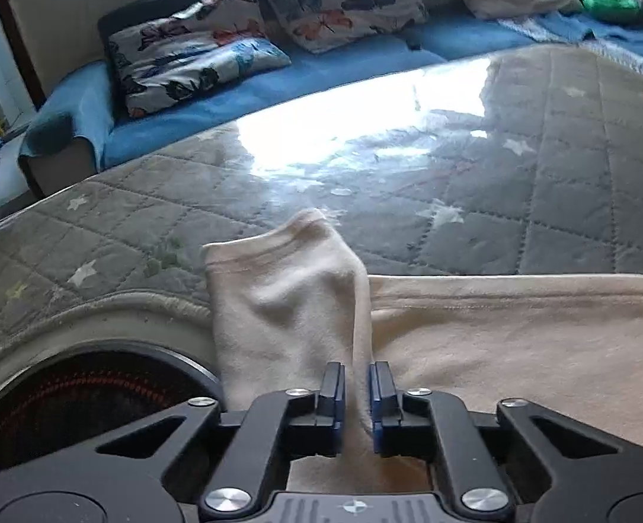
So how far away from us is the cream garment at (592, 354) in this picture? No need to be exact. 16 cm.
Is pixel (205, 181) less than 17 cm out from the lens? True or false? False.
Please give distance of the table at (533, 158) from the cream garment at (592, 354). No need to be exact. 16 cm.
Along the optical axis, what's the offset from pixel (610, 282) to the table at (533, 158)? No need to be exact. 9 cm.
What distance separates pixel (362, 17) from the camera? No need to be exact. 152 cm.
Pixel (273, 129): how much farther than pixel (66, 258)? No need to be exact. 7 cm.
Which has the larger distance to the camera, pixel (101, 55) or pixel (345, 205)? Pixel (101, 55).
